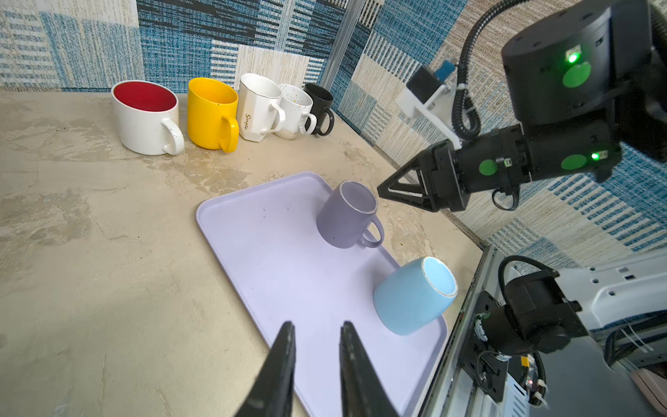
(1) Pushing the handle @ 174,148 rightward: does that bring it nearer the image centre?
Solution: yes
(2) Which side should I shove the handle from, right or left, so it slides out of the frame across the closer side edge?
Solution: right
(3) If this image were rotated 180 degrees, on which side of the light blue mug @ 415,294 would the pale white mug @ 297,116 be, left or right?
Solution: right
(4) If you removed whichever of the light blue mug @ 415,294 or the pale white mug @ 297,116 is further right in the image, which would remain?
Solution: the pale white mug
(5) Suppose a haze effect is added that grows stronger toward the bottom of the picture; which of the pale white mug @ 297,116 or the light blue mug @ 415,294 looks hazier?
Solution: the light blue mug
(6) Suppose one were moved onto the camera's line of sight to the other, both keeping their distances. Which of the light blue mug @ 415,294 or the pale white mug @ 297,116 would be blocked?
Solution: the pale white mug
